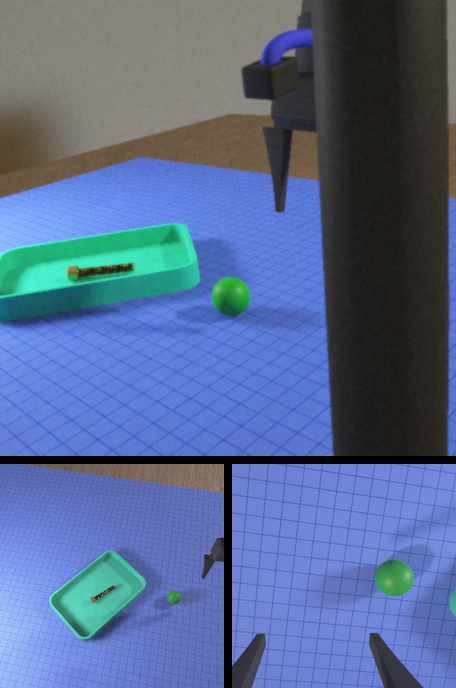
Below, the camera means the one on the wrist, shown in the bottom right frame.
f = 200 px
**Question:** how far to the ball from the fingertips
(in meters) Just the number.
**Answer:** 0.110

